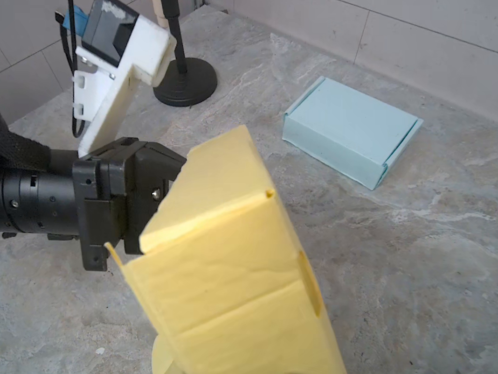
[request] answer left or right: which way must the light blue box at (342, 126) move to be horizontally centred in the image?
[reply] left
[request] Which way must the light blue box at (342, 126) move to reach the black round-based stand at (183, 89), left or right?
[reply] left
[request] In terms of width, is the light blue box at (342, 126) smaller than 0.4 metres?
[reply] yes
